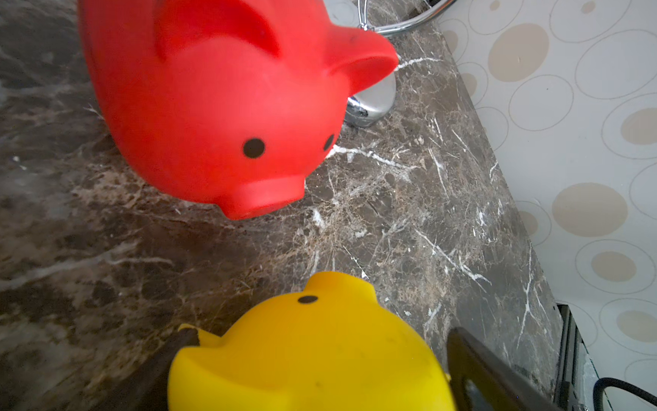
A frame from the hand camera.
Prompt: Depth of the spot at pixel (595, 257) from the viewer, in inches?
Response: 21 inches

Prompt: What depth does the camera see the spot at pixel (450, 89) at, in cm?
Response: 49 centimeters

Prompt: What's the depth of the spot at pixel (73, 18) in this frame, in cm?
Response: 13 centimeters

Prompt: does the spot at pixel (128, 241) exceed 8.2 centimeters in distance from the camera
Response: Yes

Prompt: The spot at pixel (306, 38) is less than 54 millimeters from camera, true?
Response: No

